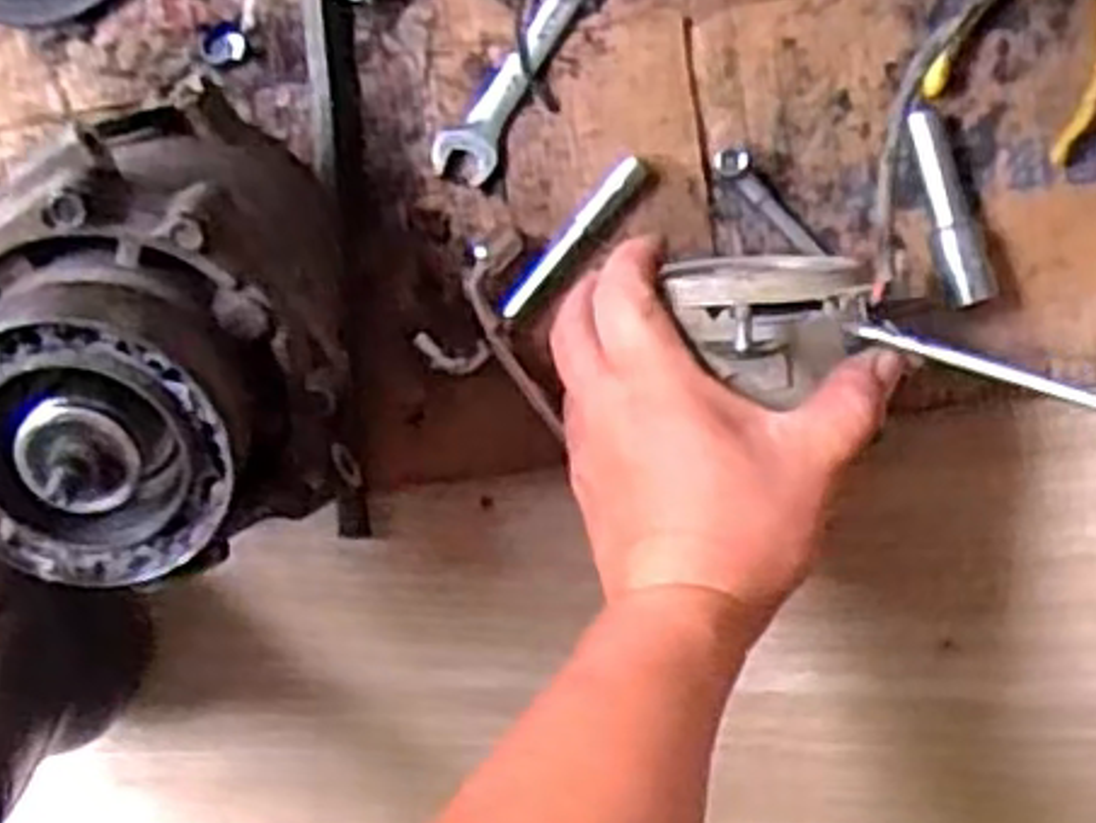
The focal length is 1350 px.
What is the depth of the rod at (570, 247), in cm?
55.4
